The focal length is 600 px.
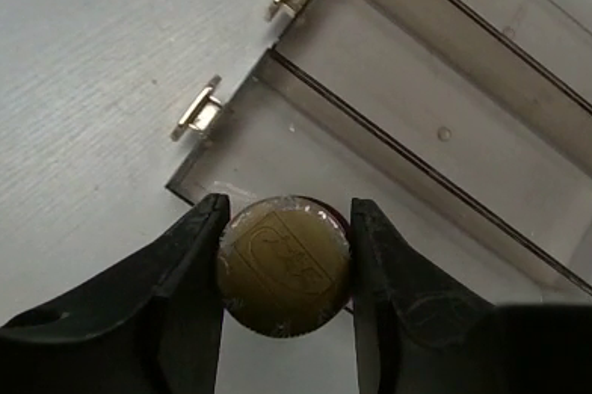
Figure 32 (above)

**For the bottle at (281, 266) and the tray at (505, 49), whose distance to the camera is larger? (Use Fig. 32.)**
The tray

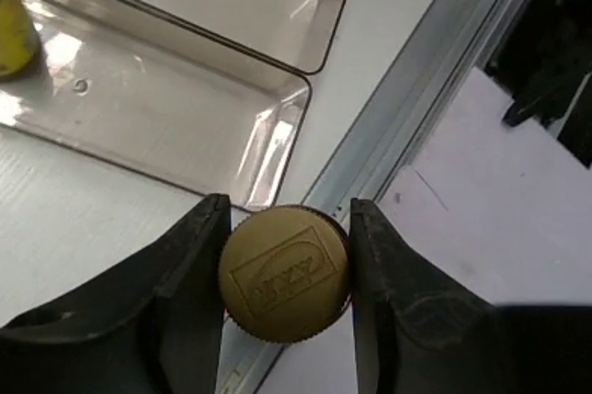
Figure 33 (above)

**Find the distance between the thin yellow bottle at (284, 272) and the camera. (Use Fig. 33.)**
Approximately 12 centimeters

